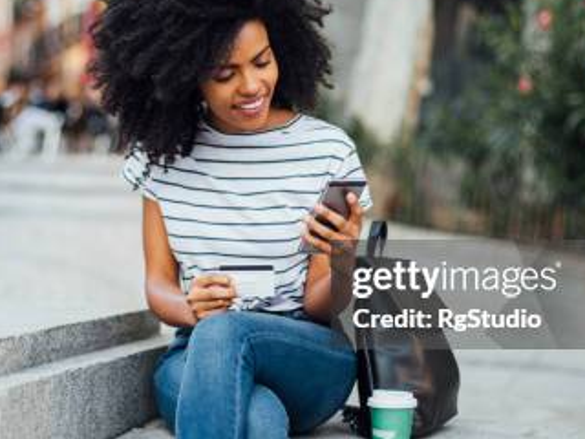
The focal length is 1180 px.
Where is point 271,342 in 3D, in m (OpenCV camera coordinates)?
(-0.05, 0.30, 2.88)

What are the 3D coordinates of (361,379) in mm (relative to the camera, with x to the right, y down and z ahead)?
(172, 402, 3001)

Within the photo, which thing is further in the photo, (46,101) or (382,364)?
(46,101)

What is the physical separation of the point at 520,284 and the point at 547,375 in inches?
115

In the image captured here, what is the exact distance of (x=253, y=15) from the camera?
311 centimetres

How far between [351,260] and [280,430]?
1.45ft

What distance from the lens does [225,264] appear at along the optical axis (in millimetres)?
3106

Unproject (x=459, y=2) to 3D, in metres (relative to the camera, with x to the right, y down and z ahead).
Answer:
(2.10, -2.72, 14.84)

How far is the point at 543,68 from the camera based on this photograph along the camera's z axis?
33.5 ft

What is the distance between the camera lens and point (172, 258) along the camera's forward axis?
321 centimetres

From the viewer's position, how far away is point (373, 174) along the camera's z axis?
11212 millimetres

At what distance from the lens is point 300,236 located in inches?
121

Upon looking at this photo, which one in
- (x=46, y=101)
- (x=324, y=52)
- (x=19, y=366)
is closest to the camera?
(x=19, y=366)

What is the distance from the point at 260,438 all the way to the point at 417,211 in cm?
836

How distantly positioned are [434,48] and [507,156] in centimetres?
503

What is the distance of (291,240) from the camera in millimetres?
3097

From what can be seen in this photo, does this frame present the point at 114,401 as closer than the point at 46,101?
Yes

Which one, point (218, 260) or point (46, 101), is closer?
point (218, 260)

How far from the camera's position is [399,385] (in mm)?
2971

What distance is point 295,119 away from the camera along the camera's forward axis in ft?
10.6

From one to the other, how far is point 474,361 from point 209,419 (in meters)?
3.36

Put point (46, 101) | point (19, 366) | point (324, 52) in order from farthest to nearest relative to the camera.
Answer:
point (46, 101) → point (324, 52) → point (19, 366)

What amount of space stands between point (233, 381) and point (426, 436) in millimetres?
652
